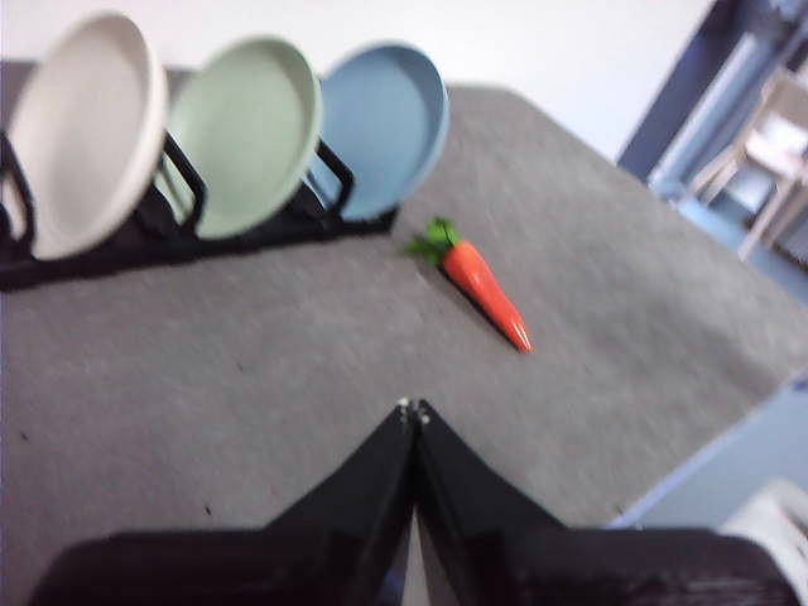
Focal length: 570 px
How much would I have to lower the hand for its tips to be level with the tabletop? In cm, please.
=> 26.4 centimetres
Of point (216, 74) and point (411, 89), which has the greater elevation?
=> point (411, 89)
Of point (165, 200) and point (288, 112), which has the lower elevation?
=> point (165, 200)
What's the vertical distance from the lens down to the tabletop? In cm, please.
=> 36.6 centimetres
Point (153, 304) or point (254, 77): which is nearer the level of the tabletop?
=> point (153, 304)
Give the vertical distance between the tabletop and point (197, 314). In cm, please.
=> 0.0 centimetres
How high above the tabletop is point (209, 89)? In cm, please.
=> 9.8 centimetres
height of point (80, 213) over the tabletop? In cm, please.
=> 5.8 centimetres
